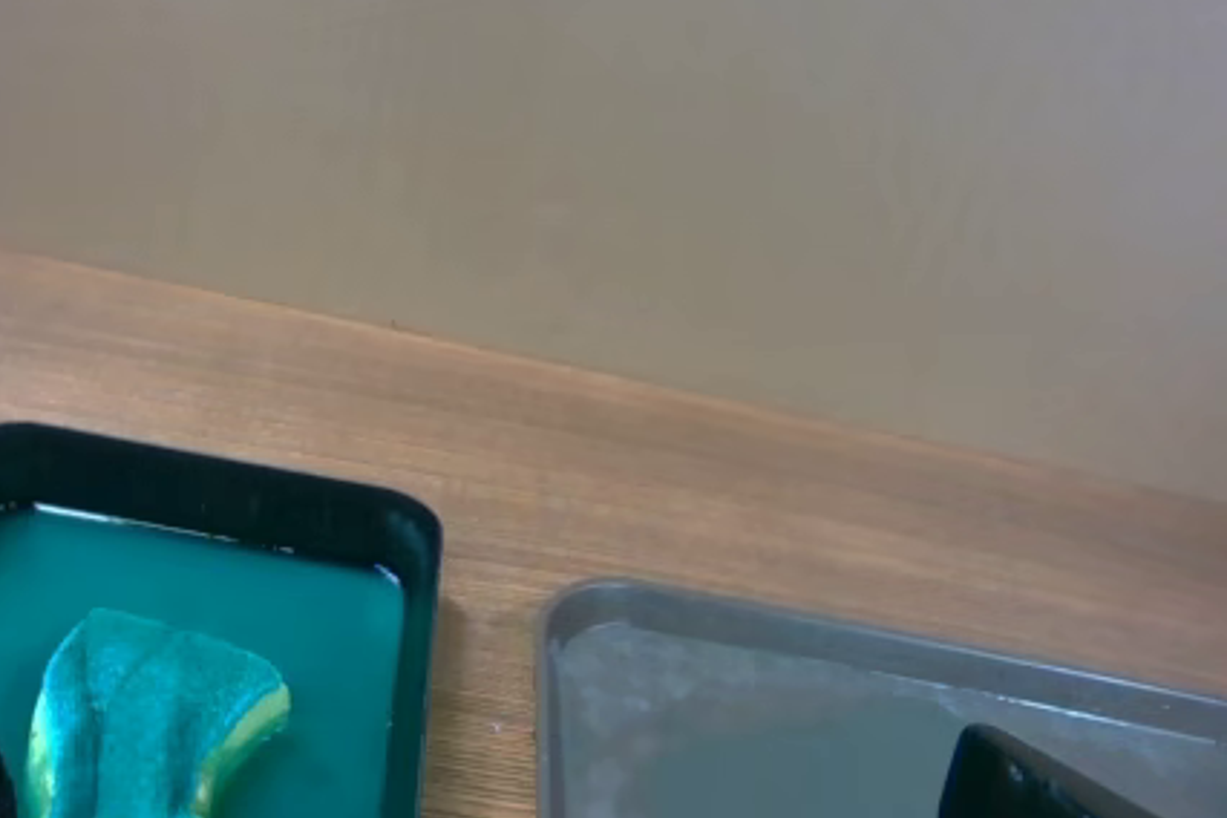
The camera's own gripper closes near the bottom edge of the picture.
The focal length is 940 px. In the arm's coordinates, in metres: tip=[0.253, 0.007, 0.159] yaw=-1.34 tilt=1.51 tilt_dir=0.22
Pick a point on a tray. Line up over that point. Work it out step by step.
Tray: pixel (750, 721)
Spot straight below the gripper: below the image
Error right in the image ≈ 0.143 m
Error up in the image ≈ 0.198 m
Image right, in the arm's axes = (cos(yaw), sin(yaw)) = (cos(-1.34), sin(-1.34)) = (0.229, -0.973)
Image up, in the arm's axes = (-sin(yaw), cos(yaw)) = (0.973, 0.229)
Move = error right × image right + error up × image up = 0.143 × (0.229, -0.973) + 0.198 × (0.973, 0.229) = (0.225, -0.094) m
Target = tip + move = (0.253, 0.007) + (0.225, -0.094) = (0.478, -0.087) m
Length of the move = √(0.225² + (-0.094)²) = 0.244 m
Lined up already (within 0.02 m)? 0.244 ≥ 0.02, so no
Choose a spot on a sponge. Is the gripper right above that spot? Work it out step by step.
Sponge: pixel (162, 704)
Spot straight below the gripper: below the image
Error right in the image ≈ -0.064 m
Error up in the image ≈ 0.132 m
Image right, in the arm's axes = (cos(yaw), sin(yaw)) = (cos(-1.34), sin(-1.34)) = (0.229, -0.973)
Image up, in the arm's axes = (-sin(yaw), cos(yaw)) = (0.973, 0.229)
Move = error right × image right + error up × image up = -0.064 × (0.229, -0.973) + 0.132 × (0.973, 0.229) = (0.114, 0.092) m
Target = tip + move = (0.253, 0.007) + (0.114, 0.092) = (0.367, 0.099) m
Length of the move = √(0.114² + 0.092²) = 0.146 m
Lined up (within 0.02 m)? 0.146 ≥ 0.02, so no
